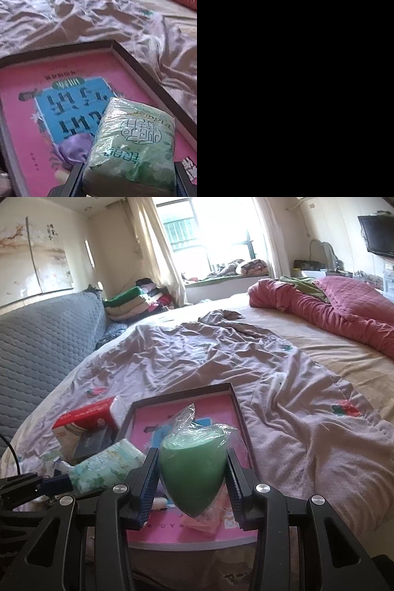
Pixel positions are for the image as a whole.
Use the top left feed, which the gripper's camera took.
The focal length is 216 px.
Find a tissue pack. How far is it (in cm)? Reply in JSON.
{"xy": [132, 158], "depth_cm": 10.4}
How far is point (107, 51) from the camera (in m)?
0.385
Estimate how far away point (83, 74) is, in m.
0.335
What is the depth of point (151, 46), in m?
0.431
